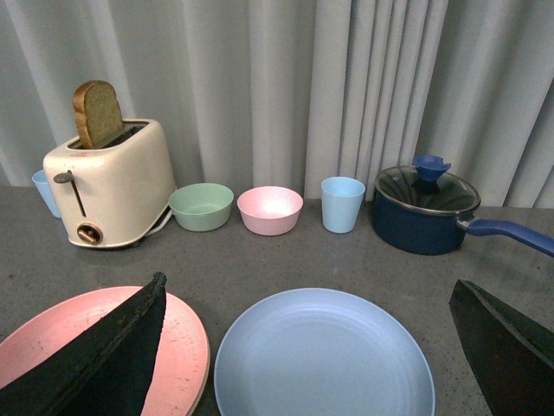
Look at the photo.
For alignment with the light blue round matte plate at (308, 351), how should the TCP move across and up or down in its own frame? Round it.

0.03 metres right, 0.27 metres down.

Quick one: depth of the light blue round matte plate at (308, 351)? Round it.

0.40 metres.

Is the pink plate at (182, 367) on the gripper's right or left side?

Left.

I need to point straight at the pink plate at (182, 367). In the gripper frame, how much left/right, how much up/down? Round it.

0.11 metres left, 0.26 metres down.

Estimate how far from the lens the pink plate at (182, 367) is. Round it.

0.37 metres.

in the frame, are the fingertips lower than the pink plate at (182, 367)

No.

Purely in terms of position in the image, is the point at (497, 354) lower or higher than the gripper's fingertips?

Lower.

